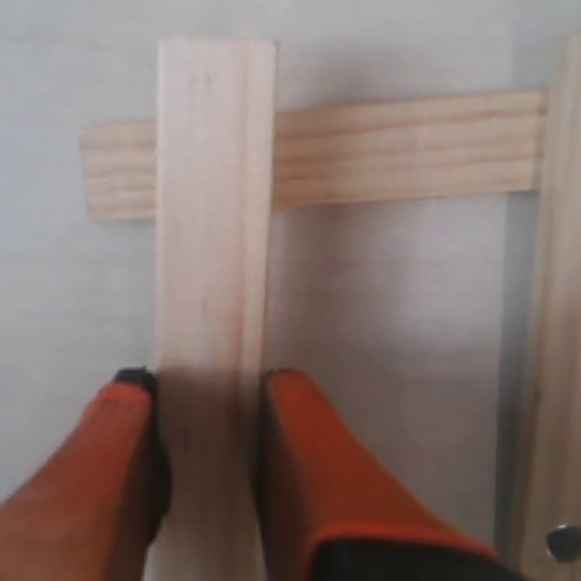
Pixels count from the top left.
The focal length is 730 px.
Find the distance between the plain wooden stick at (213, 201) and the camera. Roughly is fine. Say it as you would aloud. Answer: Eleven centimetres.
Gripper needs to face the plain wooden stick at (213, 201). What's the shift across and up/down? Roughly is fine. Say it as you would aloud. Answer: Zero centimetres to the right and four centimetres up.
